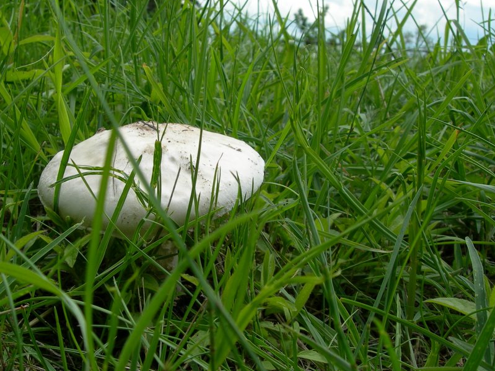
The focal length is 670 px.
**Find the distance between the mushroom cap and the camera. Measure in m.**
0.377 meters

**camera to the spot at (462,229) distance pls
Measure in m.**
0.463 meters

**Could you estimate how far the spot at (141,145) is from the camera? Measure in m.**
0.399 meters

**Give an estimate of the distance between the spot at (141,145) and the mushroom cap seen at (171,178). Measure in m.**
0.035 meters

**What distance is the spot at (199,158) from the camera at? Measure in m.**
0.387 meters

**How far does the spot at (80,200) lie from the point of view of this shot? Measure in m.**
0.363 meters

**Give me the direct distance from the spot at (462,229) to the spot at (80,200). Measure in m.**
0.266 meters

